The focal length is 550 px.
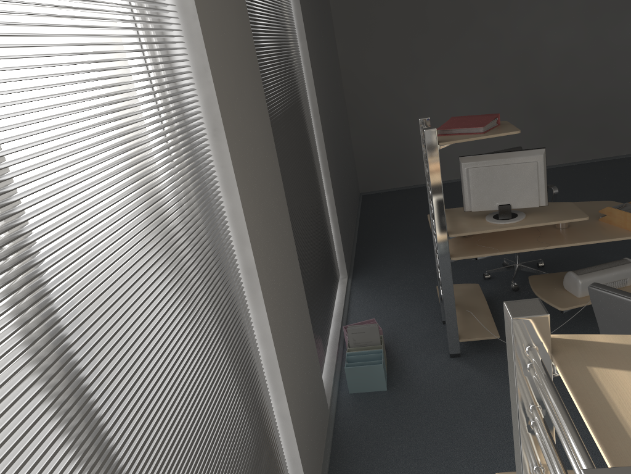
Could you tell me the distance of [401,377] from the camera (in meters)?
3.62

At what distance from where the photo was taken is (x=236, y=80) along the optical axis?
89.0 inches

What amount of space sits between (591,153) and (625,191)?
1489mm

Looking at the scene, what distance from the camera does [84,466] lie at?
1.06m

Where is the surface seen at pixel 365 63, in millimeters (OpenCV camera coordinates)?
(680, -2370, 7492)

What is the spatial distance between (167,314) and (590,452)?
2.33 meters

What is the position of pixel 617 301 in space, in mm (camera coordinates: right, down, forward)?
(1159, 247, 2096)

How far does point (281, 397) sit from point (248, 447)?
40cm

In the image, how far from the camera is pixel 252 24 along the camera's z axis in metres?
2.97

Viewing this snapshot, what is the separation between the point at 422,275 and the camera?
507 cm

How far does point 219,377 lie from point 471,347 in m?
2.45

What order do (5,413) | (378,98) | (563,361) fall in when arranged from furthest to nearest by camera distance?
1. (378,98)
2. (563,361)
3. (5,413)

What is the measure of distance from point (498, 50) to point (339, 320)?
15.7ft

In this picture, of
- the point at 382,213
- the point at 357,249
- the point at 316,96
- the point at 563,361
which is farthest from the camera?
the point at 382,213

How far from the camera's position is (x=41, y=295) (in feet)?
3.30

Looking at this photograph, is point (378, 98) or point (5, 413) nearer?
point (5, 413)

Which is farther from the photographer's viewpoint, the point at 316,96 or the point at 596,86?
the point at 596,86

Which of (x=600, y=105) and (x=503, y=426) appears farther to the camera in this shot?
(x=600, y=105)

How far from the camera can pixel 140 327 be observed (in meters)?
1.37

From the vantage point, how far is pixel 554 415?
0.94 meters

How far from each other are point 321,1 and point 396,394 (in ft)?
15.0

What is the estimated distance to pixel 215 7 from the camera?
2.11 m

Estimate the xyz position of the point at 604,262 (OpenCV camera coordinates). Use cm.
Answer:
(246, 22, 466)
